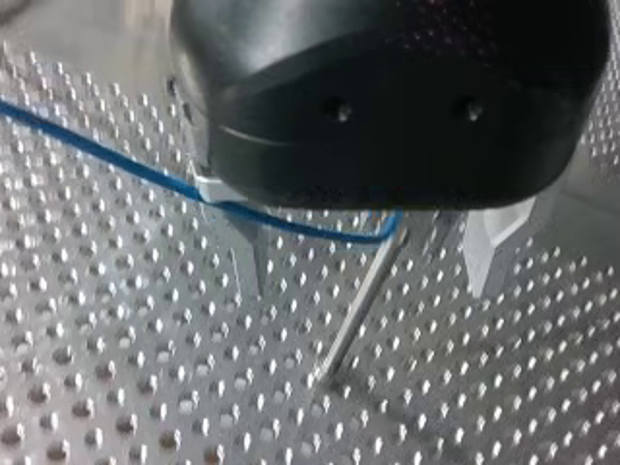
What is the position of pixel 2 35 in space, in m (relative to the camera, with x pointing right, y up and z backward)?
(-0.212, 0.136, -0.418)

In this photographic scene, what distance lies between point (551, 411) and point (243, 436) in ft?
0.557

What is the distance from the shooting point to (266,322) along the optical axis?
1.022ft

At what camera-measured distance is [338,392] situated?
11.61 inches

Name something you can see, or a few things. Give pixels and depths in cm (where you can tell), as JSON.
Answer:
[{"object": "thin post", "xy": [357, 312], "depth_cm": 25.9}, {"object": "blue cable", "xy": [84, 142]}]

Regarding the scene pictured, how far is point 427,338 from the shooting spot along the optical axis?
0.331m

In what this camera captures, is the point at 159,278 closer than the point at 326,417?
No

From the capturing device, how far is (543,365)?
0.337 metres

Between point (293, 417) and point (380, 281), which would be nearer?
point (380, 281)

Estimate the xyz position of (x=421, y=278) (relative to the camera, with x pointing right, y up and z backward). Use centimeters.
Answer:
(6.9, -2.8, -36.1)

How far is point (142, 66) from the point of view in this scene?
1.419 feet

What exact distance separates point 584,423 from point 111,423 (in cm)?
24.5

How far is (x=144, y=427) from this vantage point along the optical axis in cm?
26.1

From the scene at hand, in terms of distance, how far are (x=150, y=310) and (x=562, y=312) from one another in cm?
25.1

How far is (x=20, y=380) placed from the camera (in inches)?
10.32

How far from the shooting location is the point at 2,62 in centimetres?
39.9

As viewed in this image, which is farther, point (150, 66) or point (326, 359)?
point (150, 66)

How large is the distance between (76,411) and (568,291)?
0.988ft
